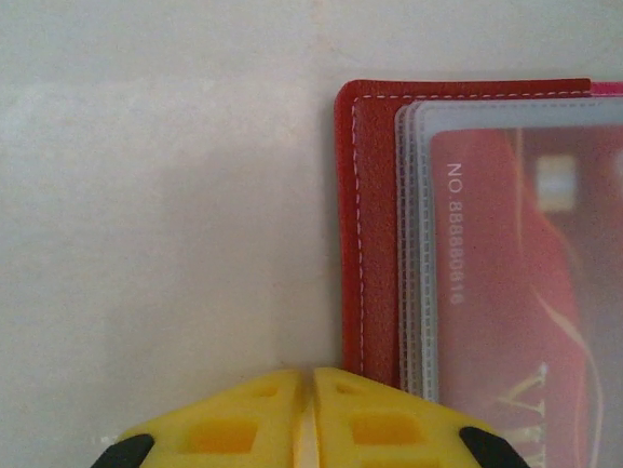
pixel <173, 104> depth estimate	3.2 inches
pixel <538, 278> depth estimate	3.5 inches
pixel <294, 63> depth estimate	3.4 inches
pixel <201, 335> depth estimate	3.4 inches
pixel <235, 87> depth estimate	3.3 inches
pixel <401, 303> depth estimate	3.5 inches
